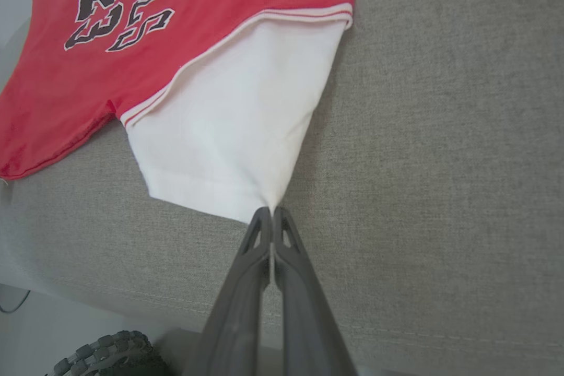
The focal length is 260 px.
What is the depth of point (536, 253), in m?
0.100
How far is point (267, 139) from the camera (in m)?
0.135
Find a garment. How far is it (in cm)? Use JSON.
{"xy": [110, 53], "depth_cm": 21.3}
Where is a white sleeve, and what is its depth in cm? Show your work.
Location: (216, 137)
Edges: (188, 207), (257, 21)
Span in pixels = sqrt((257 - 188)^2 + (207 - 21)^2) = 198 px
Physical span: about 11.8 cm
Depth = focal length * physical span / span in pixels = 260 * 11.8 / 198 = 15.5 cm
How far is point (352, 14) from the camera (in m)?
0.141
